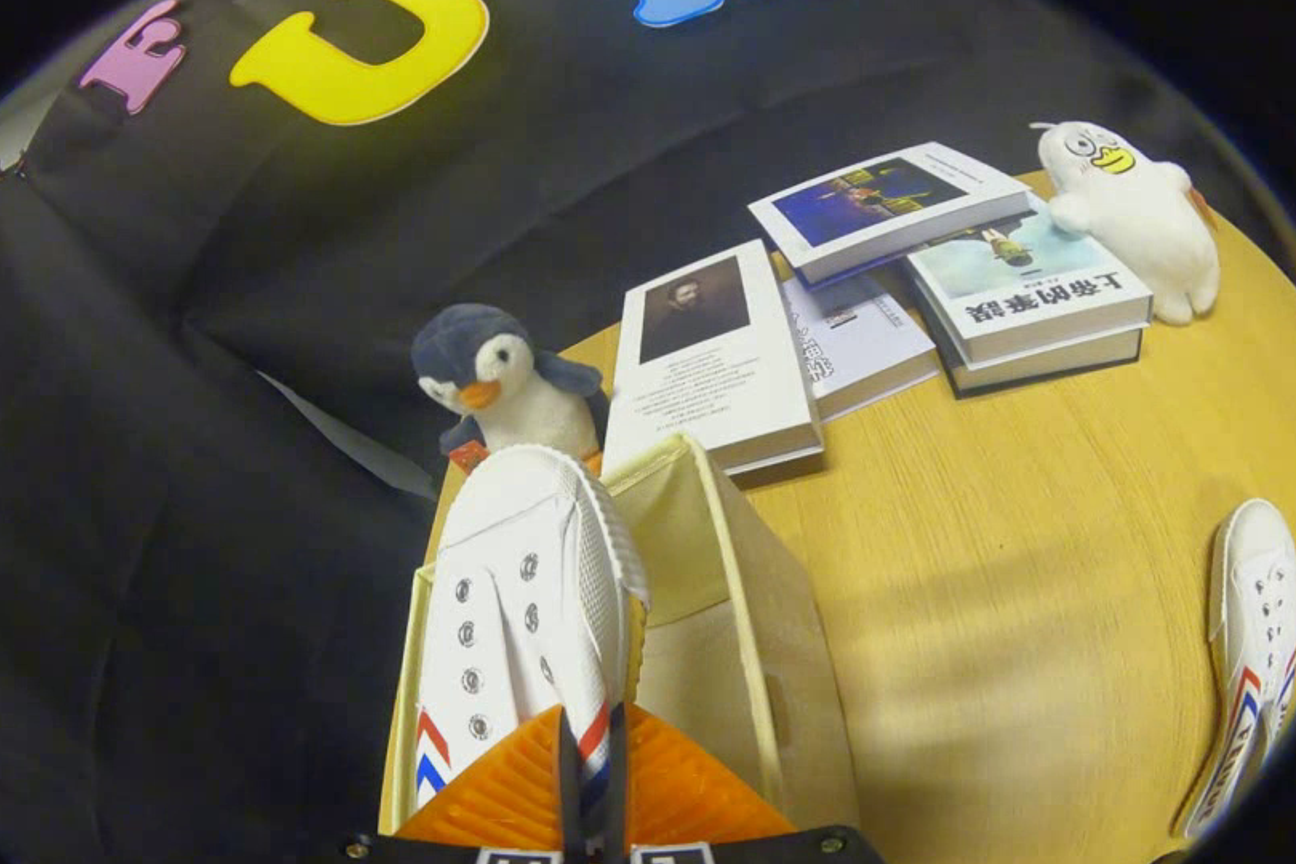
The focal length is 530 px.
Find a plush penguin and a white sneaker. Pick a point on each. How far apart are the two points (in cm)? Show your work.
Plush penguin: at (524, 394), depth ~ 44.3 cm
White sneaker: at (517, 602), depth ~ 15.7 cm
Gap in the image plane ~ 14.8 cm
Depth gap = 44.3 - 15.7 = 28.6 cm
Total distance = sqrt(gap in the image plane**2 + depth gap**2) = sqrt(14.8**2 + 28.6**2) = 32.2 cm
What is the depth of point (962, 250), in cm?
28.1
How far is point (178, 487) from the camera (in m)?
0.655
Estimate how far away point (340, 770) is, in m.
0.718
